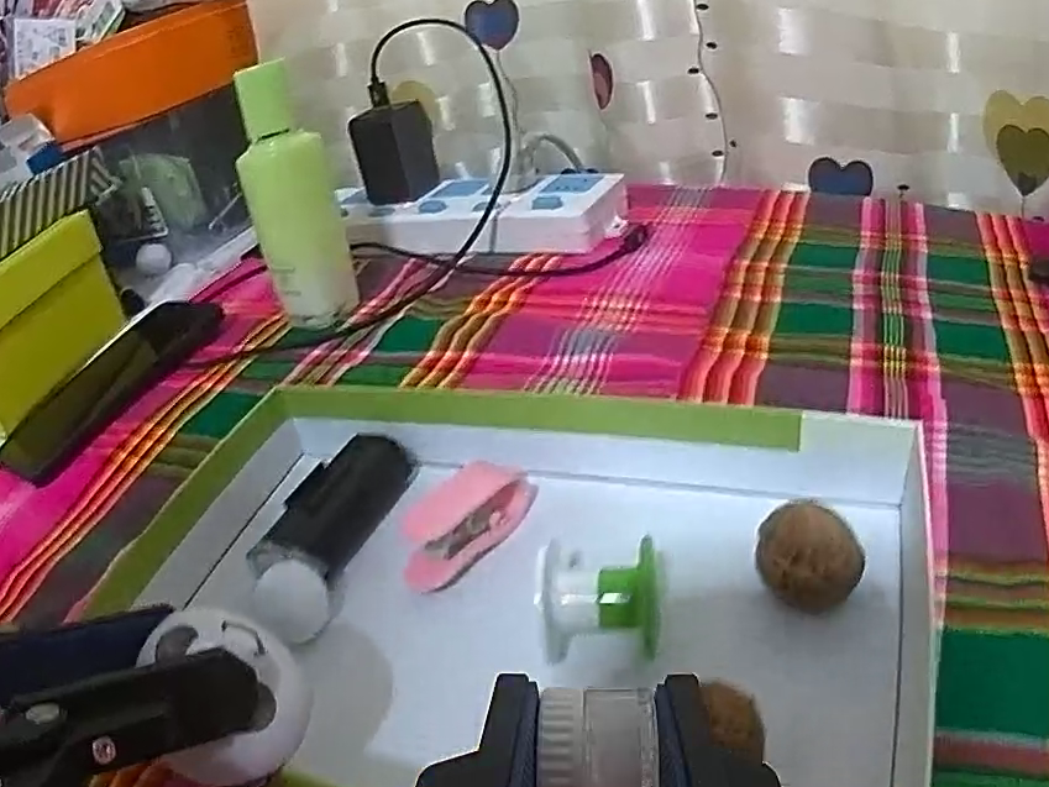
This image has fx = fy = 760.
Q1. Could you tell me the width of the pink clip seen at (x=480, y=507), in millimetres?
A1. Roughly 27 millimetres.

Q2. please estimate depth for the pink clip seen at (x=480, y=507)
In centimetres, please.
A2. Close to 23.5 centimetres.

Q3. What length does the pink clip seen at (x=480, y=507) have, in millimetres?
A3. I make the pink clip seen at (x=480, y=507) about 48 millimetres.

